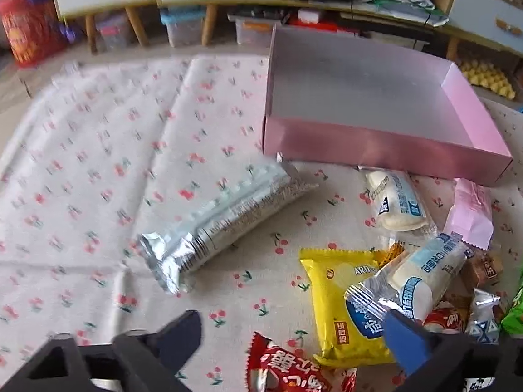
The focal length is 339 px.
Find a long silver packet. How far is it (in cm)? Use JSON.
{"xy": [223, 227], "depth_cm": 22.8}
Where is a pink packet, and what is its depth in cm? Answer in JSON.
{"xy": [470, 214], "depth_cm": 23.7}
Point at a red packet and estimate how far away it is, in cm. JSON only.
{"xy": [290, 377], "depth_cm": 16.9}
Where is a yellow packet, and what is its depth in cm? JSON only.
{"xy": [336, 304], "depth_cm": 20.3}
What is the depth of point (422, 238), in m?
0.237
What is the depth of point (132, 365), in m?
0.074
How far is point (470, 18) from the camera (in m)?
0.814
